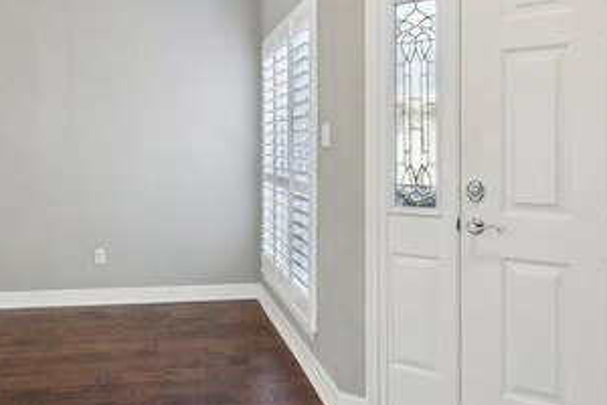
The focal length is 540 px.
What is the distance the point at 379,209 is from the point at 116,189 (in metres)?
2.69

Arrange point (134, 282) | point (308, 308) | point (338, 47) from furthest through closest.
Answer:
point (134, 282) → point (308, 308) → point (338, 47)

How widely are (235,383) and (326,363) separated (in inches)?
21.7

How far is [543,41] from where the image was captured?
7.07 ft

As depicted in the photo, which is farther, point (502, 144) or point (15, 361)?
point (15, 361)

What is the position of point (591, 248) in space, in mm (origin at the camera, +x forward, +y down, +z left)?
(2157, 153, -1041)

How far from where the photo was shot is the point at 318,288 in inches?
119

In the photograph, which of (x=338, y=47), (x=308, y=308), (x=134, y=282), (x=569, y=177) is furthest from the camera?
(x=134, y=282)

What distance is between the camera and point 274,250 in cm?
411

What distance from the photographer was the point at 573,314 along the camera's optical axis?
221cm

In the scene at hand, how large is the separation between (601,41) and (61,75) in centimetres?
378

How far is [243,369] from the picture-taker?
3.28 metres

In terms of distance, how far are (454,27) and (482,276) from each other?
1041mm

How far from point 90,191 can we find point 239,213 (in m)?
1.28

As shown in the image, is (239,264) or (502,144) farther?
(239,264)

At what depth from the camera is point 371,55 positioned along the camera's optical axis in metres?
2.48

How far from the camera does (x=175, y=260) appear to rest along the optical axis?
4.57m

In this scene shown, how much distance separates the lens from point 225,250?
184 inches

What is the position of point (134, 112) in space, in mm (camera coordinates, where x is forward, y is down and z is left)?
(4375, -768, 1444)

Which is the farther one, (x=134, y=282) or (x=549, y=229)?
(x=134, y=282)

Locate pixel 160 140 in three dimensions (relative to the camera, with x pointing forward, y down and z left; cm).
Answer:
(445, -53, 123)

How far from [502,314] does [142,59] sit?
3367 millimetres

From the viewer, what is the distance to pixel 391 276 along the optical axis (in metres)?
2.56
